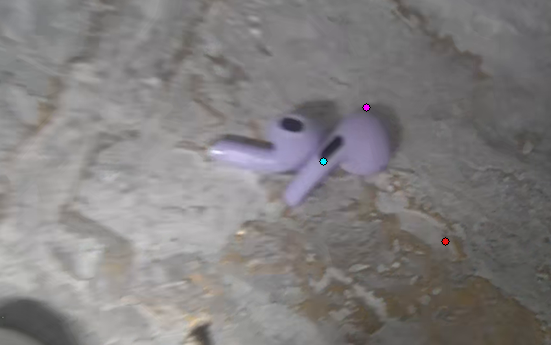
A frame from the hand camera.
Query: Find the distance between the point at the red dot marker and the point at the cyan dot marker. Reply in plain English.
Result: It's about 0.042 meters.
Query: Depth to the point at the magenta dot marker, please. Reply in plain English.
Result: Close to 0.128 meters.
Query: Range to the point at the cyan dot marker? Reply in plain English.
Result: 0.115 meters from the camera.
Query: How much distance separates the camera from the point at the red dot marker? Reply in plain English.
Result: Looks like 0.120 meters.
